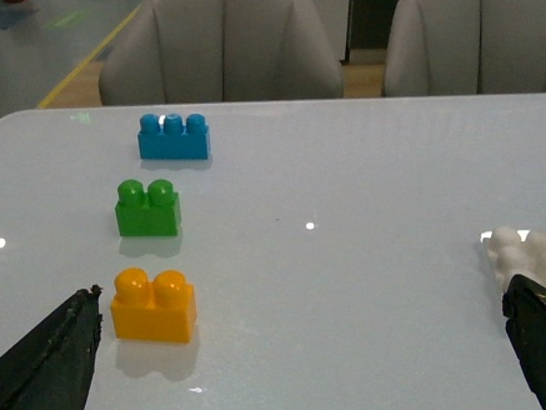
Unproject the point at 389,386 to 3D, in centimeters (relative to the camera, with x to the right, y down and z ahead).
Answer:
(8.9, 13.9, 39.7)

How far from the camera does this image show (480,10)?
106.6 centimetres

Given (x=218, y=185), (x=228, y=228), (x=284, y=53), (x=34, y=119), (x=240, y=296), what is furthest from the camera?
(x=284, y=53)

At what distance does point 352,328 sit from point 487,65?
2.811 feet

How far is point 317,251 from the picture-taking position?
20.98 inches

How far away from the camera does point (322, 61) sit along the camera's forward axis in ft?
3.21

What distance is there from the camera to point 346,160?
70.7cm

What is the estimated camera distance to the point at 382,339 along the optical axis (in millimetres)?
435

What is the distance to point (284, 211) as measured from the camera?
1.956 feet

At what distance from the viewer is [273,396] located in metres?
0.39

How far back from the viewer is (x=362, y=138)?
772 millimetres

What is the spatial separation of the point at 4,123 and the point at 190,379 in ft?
2.12

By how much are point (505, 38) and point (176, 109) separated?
0.72 meters

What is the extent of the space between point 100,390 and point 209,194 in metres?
0.29

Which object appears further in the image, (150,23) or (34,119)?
(150,23)

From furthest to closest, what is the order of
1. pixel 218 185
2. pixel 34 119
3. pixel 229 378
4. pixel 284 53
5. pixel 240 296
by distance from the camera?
pixel 284 53
pixel 34 119
pixel 218 185
pixel 240 296
pixel 229 378

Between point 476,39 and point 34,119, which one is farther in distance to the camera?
point 476,39

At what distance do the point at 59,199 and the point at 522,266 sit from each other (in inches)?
20.58

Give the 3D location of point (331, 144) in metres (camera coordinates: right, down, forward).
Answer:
(0.087, -0.091, 0.749)

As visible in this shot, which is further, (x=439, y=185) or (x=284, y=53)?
(x=284, y=53)

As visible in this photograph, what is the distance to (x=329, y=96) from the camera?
98.2cm

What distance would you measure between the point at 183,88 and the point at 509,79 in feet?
2.31

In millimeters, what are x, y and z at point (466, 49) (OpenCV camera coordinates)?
(414, -334, 1073)
